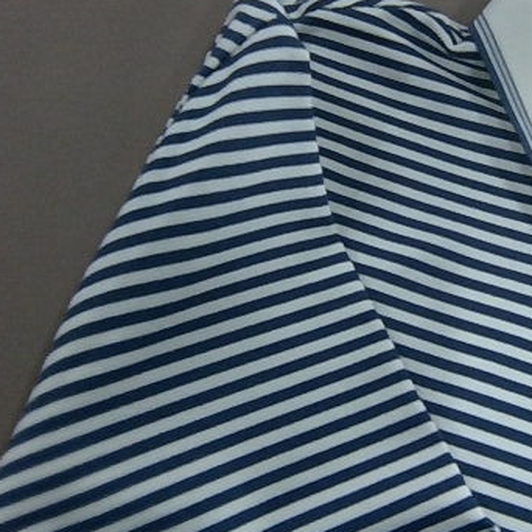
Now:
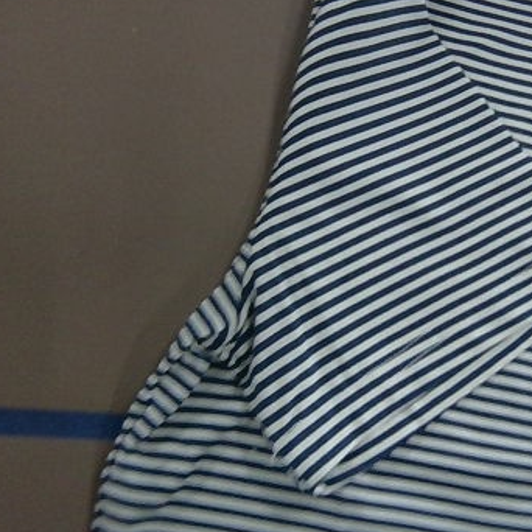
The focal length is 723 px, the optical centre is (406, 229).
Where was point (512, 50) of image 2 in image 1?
[467, 272]
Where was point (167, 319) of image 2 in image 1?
out of view
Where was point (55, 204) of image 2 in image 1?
out of view
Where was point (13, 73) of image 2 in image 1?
out of view
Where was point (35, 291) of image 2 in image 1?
out of view
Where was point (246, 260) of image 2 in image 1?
out of view
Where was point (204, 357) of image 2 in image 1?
out of view
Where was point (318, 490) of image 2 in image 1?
out of view
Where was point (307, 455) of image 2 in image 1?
out of view
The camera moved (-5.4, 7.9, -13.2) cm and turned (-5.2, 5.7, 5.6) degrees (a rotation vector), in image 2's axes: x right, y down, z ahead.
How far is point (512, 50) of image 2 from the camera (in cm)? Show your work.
In image 1: (467, 272)
Lens distortion: small
With the camera's turn undone = (467, 272) rotated by (5.2, -5.7, -5.6) degrees = (396, 204)
Parallax in y = 204 − 50 = 154 px
Pixels from centre = 204 − 229 = -25 px
Depth = (focal length × move down − pixels from centre × move ahead) ÷ parallax = (723 × 7.9 − (-25) × (-13.2)) ÷ 154 = (5711.7 − 330) ÷ 154 = 5381.7 ÷ 154 = 34.9 cm
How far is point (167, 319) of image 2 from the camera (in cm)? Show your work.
In image 1: out of view, so can't triangulate
Estimated depth ≈ 28.0 cm
